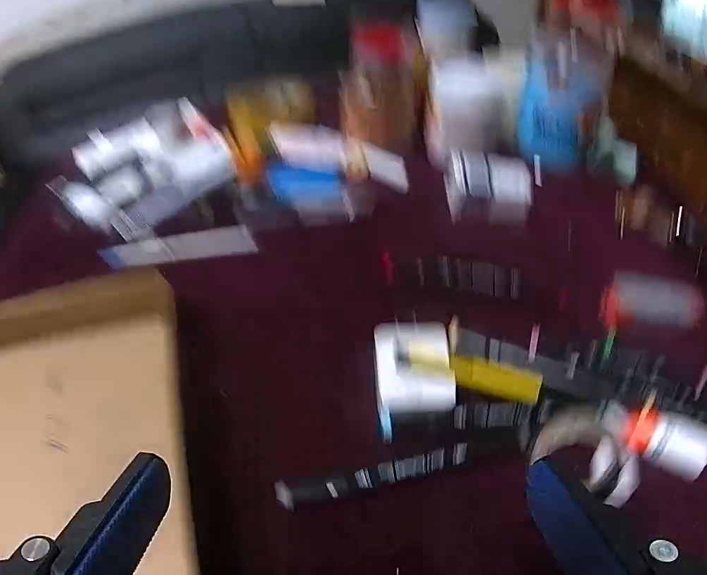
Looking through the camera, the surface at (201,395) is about 0.243 m away.
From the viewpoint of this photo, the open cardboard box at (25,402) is 0.224 m away.
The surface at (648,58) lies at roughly 0.873 m from the camera.
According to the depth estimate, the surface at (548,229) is 0.363 m from the camera.
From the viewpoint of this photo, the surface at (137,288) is 0.257 m away.
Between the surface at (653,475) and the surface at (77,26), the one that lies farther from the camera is the surface at (77,26).
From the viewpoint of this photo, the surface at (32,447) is 0.202 m away.
